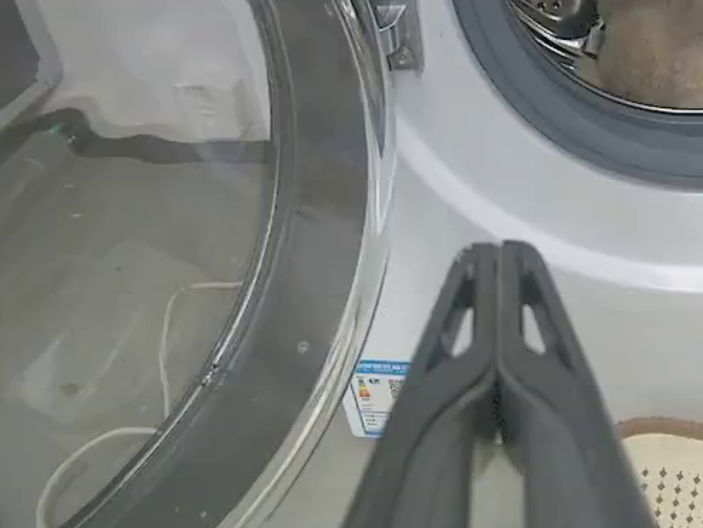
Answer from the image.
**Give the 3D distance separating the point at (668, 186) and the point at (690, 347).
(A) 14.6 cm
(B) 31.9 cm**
A

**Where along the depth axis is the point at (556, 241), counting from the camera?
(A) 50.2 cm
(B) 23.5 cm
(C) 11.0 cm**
A

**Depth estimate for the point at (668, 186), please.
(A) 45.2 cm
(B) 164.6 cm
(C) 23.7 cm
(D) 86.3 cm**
A

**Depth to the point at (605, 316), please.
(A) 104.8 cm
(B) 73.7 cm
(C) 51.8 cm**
C

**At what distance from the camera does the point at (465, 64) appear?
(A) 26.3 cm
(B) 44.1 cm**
B

